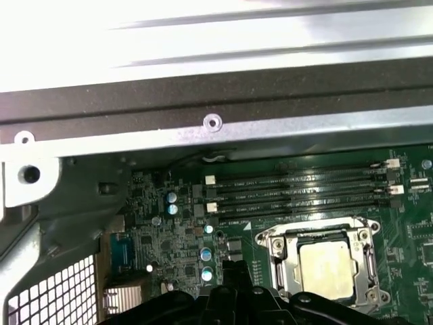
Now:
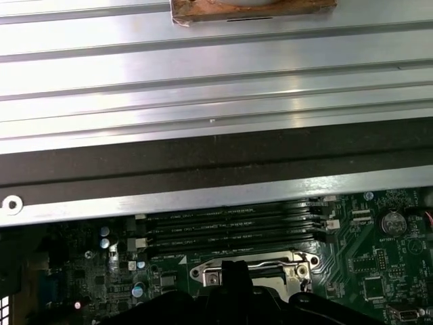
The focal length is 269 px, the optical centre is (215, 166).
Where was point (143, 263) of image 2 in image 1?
[210, 228]
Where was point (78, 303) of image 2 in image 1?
[150, 266]
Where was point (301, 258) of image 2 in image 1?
[362, 225]
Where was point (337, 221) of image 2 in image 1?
[401, 185]
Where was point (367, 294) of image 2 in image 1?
[425, 259]
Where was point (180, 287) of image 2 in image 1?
[245, 252]
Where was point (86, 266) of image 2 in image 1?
[152, 232]
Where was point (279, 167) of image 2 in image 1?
moved
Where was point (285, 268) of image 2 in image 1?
[348, 233]
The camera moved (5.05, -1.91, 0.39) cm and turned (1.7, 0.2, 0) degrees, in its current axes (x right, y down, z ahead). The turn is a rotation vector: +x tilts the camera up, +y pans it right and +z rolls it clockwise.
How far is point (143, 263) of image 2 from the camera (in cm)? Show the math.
In image 1: (210, 228)
Lens distortion: small
With the camera's turn undone = (210, 228) rotated by (-1.7, -0.2, 0) degrees = (209, 236)
Parallax in x = 209 - 143 = 66 px
Pixels from centre = 209 - 215 = -6 px
Depth = (focal length * move right - pixels from centre * move ahead) / parallax = (269 * 5.05 - (-6) * 0.39) / 66 = (1358.45 - (-2.34)) / 66 = 1360.79 / 66 = 20.6 cm
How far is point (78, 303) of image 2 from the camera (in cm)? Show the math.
In image 1: (150, 266)
Lens distortion: small
With the camera's turn undone = (150, 266) rotated by (-1.7, -0.2, 0) degrees = (148, 275)
Parallax in x = 148 - 78 = 70 px
Pixels from centre = 148 - 215 = -67 px
Depth = (focal length * move right - pixels from centre * move ahead) / parallax = (269 * 5.05 - (-67) * 0.39) / 70 = (1358.45 - (-26.13)) / 70 = 1384.58 / 70 = 19.8 cm
